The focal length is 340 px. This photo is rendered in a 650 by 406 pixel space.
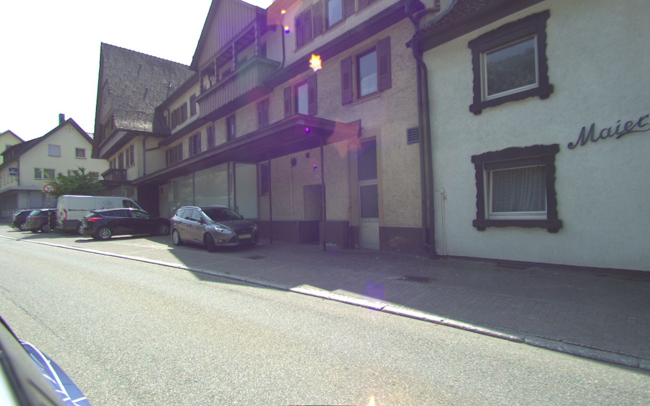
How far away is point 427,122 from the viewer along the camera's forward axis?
8.66 metres

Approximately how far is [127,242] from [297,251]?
29.4 ft

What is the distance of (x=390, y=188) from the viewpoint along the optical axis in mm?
9695

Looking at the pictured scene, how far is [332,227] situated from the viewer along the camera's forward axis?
11114mm

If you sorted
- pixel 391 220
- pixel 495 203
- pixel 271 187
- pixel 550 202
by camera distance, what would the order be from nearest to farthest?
pixel 550 202 < pixel 495 203 < pixel 391 220 < pixel 271 187

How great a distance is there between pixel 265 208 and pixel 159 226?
21.7 ft

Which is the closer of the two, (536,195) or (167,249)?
(536,195)

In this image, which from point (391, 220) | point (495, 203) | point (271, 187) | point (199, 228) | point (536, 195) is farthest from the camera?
point (271, 187)

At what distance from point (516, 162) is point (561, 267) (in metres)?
2.23

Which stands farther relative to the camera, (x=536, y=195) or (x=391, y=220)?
(x=391, y=220)

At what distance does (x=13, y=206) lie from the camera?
131 ft

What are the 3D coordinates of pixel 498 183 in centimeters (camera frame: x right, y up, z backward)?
(418, 42, -789)

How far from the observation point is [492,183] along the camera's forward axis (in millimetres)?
7844

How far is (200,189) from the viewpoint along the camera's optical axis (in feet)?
60.0

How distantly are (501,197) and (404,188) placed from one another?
242 centimetres

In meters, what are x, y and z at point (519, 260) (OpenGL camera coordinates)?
(4.25, -1.22, -7.18)

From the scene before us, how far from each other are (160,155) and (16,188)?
926 inches

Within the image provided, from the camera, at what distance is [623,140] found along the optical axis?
19.4ft

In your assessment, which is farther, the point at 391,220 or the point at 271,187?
the point at 271,187

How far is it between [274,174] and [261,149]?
2076 mm

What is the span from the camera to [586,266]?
6.29 metres

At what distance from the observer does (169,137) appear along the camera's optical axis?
81.4 ft

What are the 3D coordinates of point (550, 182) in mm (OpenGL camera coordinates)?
(4612, 367, -6757)
